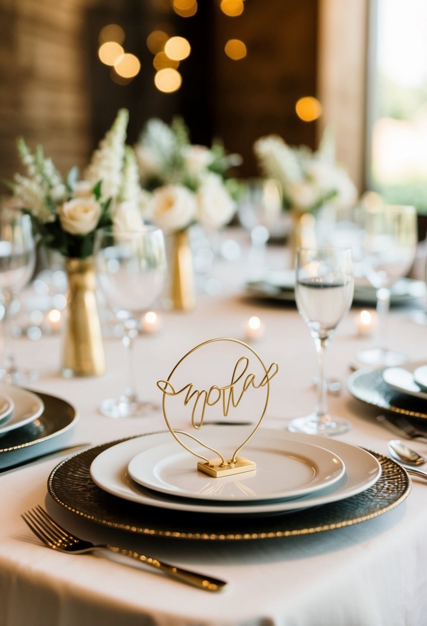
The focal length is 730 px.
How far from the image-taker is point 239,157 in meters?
5.62

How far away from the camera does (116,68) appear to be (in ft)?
16.6

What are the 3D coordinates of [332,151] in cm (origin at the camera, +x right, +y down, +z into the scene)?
(41, -56, 252)

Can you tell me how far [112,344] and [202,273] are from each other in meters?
0.88

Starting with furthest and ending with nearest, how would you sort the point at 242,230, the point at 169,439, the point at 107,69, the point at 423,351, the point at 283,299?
the point at 107,69 → the point at 242,230 → the point at 283,299 → the point at 423,351 → the point at 169,439

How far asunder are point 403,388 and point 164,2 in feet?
16.4

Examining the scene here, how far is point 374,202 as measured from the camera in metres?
4.46

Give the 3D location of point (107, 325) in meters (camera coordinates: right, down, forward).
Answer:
(-0.26, 0.03, 1.79)

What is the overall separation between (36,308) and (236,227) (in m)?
2.21

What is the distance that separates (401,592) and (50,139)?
14.0 feet

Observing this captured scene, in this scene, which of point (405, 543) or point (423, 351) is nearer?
point (405, 543)

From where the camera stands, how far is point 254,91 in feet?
18.3

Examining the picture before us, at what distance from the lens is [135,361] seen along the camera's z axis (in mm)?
1494

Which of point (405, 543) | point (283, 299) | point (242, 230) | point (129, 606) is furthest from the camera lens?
point (242, 230)

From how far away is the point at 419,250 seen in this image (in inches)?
98.6

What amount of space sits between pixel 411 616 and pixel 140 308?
2.12ft

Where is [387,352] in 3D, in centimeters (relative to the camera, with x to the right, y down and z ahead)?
(36, 8, 150)

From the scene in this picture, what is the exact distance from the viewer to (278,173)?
2.40m

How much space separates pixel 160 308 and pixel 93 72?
11.1 feet

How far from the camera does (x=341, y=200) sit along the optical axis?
95.4 inches

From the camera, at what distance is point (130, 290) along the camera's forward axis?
119 cm

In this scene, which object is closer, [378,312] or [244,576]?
[244,576]

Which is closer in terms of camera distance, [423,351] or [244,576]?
[244,576]
